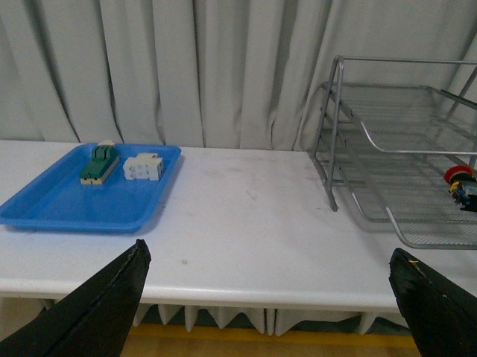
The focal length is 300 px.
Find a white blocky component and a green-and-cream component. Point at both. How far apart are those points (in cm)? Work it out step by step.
White blocky component: pixel (143, 167), depth ~ 65.3 cm
Green-and-cream component: pixel (99, 164), depth ~ 66.4 cm
Difference in the image plane ~ 10.3 cm
Depth difference = 66.4 - 65.3 = 1.1 cm
Straight-line distance = sqrt(difference in the image plane**2 + depth difference**2) = sqrt(10.3**2 + 1.1**2) = 10.4 cm
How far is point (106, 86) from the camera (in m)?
0.716
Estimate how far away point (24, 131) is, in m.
0.802
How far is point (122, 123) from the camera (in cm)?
76.2
